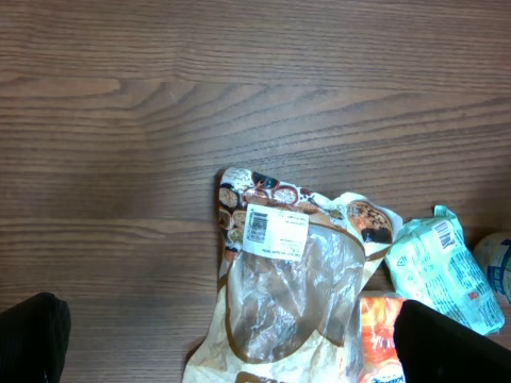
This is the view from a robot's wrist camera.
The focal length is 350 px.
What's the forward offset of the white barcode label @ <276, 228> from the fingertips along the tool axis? 0.16 meters
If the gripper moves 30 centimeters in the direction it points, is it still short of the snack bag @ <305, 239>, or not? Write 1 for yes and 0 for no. 0
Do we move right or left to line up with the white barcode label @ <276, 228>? Right
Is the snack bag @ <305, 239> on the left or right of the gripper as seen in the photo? Right
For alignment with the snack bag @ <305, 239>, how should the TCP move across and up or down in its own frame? Right 0.06 meters / down 0.08 meters
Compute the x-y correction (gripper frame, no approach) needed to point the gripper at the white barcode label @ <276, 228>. Right 0.04 meters / down 0.07 meters
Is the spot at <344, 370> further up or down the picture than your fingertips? Down
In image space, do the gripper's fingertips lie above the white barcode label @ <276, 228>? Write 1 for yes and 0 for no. 0
